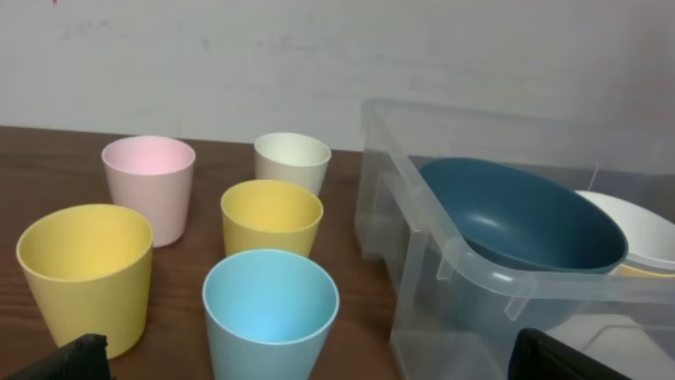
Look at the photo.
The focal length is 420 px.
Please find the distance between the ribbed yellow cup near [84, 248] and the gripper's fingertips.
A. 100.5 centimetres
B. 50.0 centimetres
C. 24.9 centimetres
C
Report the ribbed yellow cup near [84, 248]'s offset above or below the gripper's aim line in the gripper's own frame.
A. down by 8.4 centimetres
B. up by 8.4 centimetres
A
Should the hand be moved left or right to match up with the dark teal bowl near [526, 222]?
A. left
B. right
B
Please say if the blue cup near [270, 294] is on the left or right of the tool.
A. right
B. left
B
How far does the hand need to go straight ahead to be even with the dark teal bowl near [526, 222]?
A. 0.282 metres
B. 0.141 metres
A
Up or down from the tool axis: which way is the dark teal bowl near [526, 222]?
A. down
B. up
A
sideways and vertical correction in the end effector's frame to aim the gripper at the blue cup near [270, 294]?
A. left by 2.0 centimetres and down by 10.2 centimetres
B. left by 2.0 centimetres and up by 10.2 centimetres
A
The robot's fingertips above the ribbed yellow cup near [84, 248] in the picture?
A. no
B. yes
A
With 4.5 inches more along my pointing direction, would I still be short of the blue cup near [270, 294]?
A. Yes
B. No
A
